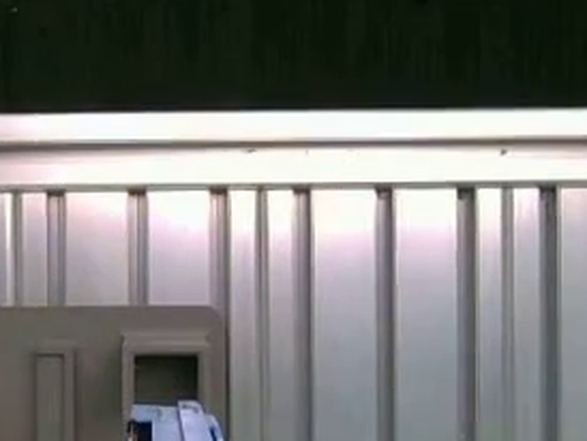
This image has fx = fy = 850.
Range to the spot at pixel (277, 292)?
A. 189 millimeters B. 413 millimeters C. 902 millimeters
B
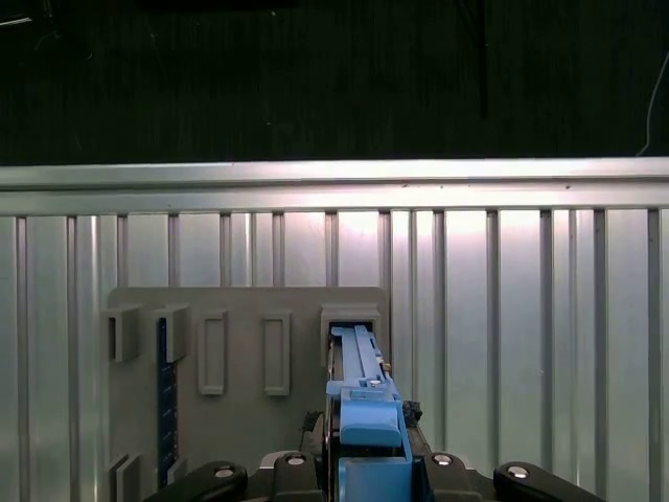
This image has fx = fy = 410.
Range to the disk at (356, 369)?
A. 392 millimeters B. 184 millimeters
B
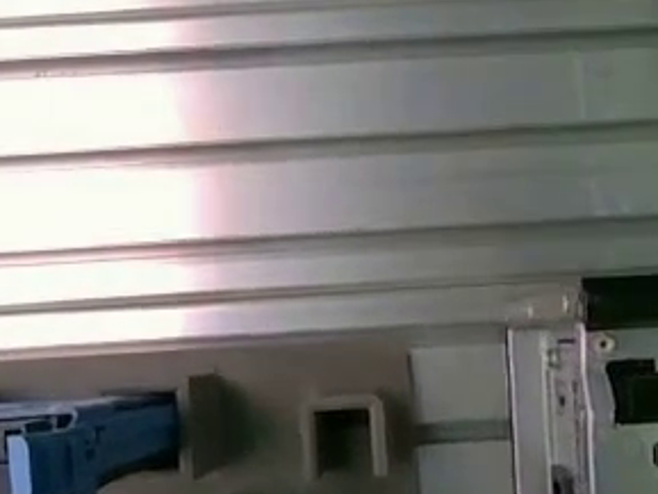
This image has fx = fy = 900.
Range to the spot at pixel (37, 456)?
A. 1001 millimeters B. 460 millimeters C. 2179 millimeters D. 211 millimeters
D
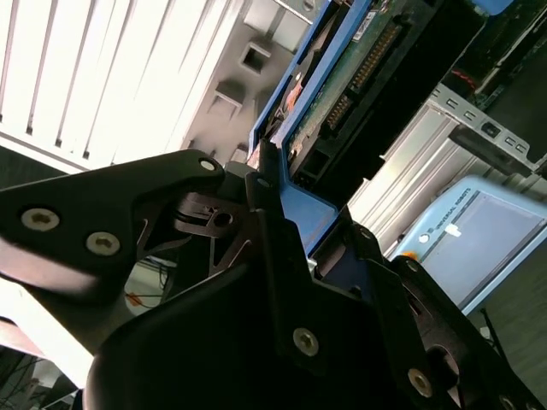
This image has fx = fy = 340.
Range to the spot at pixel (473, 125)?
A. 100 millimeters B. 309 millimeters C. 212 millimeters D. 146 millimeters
B
